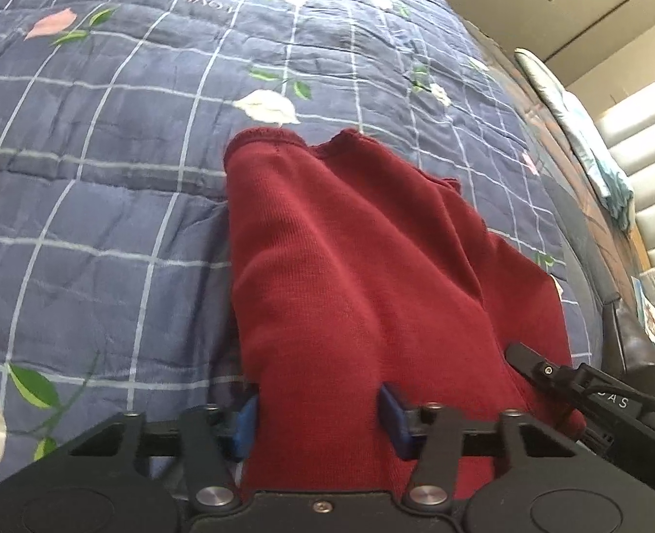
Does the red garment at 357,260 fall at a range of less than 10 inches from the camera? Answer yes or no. yes
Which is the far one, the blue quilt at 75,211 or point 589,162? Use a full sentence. Of the blue quilt at 75,211 and point 589,162, the one farther from the camera is point 589,162.
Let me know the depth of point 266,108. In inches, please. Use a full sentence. Point 266,108 is at a depth of 10.5 inches.
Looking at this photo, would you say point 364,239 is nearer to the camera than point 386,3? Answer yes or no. yes
